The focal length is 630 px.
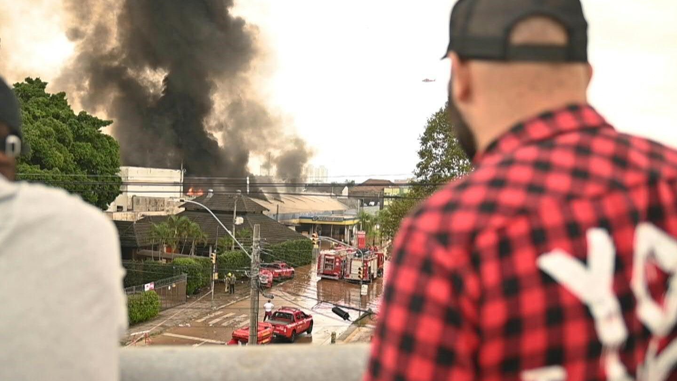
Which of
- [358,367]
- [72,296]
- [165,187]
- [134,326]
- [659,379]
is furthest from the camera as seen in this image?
[165,187]

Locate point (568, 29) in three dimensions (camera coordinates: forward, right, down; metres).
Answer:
(1.15, 0.41, -0.29)

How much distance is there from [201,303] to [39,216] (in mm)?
33435

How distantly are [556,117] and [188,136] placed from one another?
68612 millimetres

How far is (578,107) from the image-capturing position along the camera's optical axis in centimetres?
113

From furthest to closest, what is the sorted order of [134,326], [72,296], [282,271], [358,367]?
[282,271] > [134,326] > [358,367] > [72,296]

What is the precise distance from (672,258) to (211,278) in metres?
36.5

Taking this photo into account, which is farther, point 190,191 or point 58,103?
point 190,191

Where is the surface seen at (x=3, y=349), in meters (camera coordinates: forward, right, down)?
(1.17, -0.64, 0.31)

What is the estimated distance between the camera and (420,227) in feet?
3.18

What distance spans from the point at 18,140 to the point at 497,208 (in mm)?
1035

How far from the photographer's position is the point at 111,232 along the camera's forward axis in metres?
1.30

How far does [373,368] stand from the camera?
1016mm

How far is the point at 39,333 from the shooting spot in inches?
47.0

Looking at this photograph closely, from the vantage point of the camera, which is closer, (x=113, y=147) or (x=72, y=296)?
(x=72, y=296)

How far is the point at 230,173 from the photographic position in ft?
238

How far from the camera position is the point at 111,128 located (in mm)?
63729

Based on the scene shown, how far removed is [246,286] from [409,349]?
40.0 m

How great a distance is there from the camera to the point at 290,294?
37736 mm

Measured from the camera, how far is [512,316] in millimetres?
953

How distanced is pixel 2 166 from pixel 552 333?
1124 mm

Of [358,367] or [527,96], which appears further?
[358,367]

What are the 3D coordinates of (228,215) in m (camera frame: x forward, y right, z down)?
(44.94, -7.92, 1.78)
